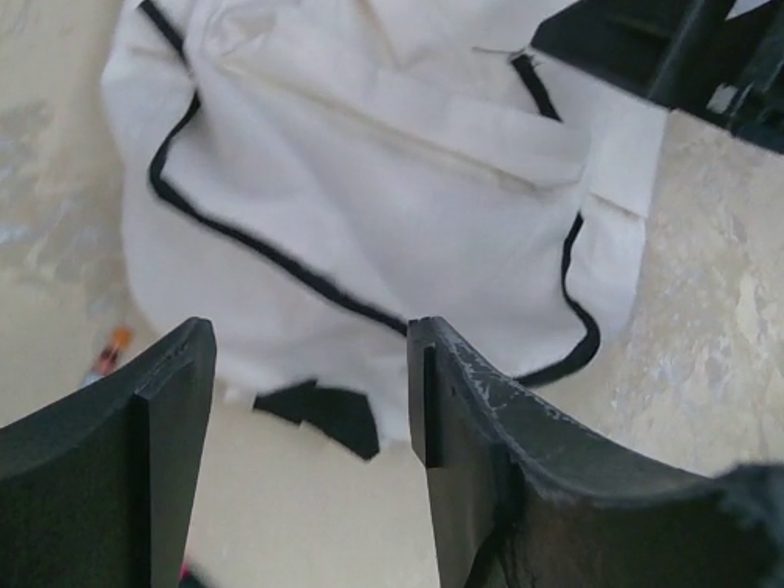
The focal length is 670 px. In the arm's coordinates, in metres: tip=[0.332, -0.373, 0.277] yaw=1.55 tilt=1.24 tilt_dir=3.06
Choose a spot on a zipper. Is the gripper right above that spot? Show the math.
Zipper: at (259, 250)
Going straight down, the gripper lands at: (256, 441)
Error right in the picture ~ -0.006 m
Error up in the picture ~ 0.098 m
Picture right, in the arm's axes = (cos(yaw), sin(yaw)) = (cos(1.55), sin(1.55)) = (0.021, 1.000)
Picture up, in the arm's axes = (-sin(yaw), cos(yaw)) = (-1.000, 0.021)
Move = error right * picture right + error up * picture up = -0.006 * (0.021, 1.000) + 0.098 * (-1.000, 0.021) = (-0.098, -0.004) m
Target = tip + move = (0.332, -0.373) + (-0.098, -0.004) = (0.234, -0.377) m
Length of the move = sqrt((-0.098)**2 + (-0.004)**2) = 0.098 m
Lined up (within 0.02 m)? 0.098 >= 0.02, so no
